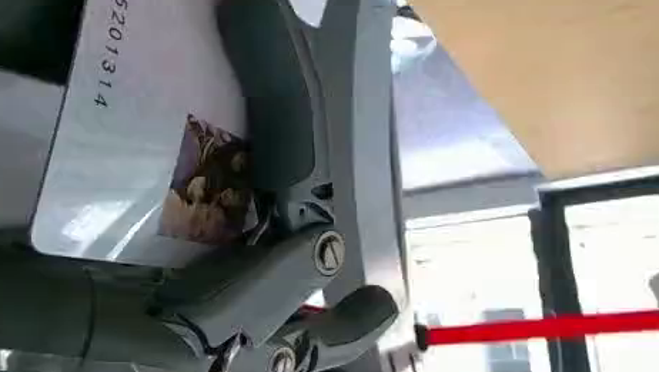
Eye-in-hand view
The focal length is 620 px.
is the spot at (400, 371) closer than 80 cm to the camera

no

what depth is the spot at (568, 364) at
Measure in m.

3.07 m

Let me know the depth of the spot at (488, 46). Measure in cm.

34 cm

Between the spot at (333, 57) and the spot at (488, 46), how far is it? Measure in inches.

40 in

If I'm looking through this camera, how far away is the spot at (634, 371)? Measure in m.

3.01 m

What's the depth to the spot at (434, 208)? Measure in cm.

332 cm

